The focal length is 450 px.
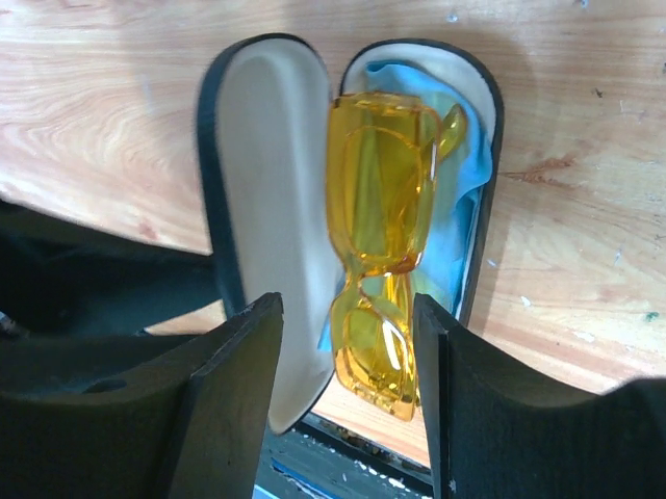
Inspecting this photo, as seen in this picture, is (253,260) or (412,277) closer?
(253,260)

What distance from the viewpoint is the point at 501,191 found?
163 millimetres

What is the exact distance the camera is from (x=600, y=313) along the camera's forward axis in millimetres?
163

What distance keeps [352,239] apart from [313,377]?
0.245 ft

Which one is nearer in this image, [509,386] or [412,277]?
[509,386]

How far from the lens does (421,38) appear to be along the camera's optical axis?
151 millimetres

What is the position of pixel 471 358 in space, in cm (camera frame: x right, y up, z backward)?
(2.8, -2.2, -8.8)

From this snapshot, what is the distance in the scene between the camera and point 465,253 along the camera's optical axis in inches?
6.54

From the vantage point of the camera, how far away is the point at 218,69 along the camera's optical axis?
12.3 centimetres

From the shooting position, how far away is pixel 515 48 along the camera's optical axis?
0.449 feet

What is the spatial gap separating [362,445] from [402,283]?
0.20m

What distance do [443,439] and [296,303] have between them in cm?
10.5

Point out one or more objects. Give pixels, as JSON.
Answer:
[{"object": "open glasses case", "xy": [492, 156]}]

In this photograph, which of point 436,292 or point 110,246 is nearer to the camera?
point 110,246

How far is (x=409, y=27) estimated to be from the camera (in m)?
0.15

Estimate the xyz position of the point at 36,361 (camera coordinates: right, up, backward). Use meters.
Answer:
(-0.071, -0.027, -0.112)

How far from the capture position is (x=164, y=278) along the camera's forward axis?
0.533 ft
